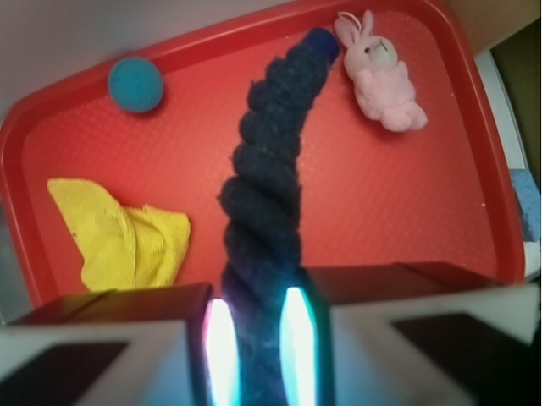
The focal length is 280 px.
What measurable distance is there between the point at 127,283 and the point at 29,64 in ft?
0.609

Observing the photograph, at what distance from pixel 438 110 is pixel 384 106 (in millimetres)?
67

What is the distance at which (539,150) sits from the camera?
221 mm

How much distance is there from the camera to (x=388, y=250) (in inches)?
9.03

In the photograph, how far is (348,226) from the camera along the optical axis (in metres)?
0.230

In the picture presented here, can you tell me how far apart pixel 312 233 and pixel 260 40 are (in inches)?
6.51

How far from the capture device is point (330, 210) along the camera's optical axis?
0.753 feet

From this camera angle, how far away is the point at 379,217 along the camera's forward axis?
229mm

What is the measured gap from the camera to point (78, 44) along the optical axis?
191 mm

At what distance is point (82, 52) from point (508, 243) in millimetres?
379

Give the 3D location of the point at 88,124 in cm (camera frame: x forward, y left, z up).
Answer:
(23.3, 14.5, 7.1)

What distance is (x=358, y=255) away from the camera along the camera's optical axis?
9.06 inches

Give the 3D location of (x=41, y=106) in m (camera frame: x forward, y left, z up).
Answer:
(0.226, 0.186, 0.087)

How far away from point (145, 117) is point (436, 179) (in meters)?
0.249

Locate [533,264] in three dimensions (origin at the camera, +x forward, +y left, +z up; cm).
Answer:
(23.5, -26.0, -5.4)

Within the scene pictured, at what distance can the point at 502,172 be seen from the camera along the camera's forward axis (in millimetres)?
212

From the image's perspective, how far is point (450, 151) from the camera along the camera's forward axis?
0.226 meters

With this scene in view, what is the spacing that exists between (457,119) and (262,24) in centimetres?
18.1
